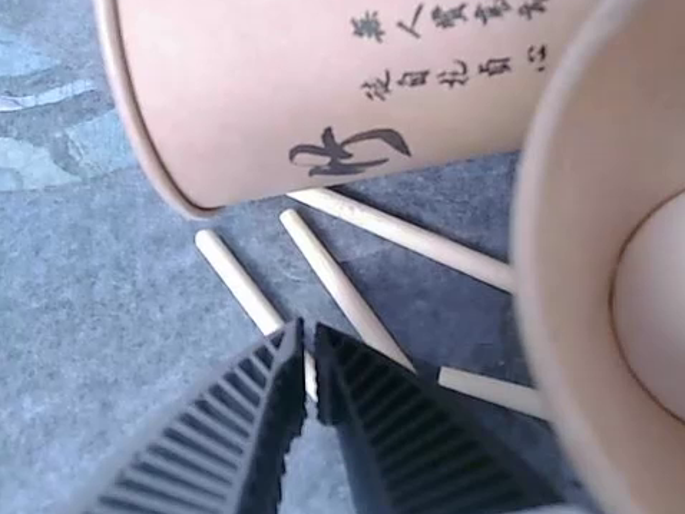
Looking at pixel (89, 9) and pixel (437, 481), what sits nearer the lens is pixel (437, 481).
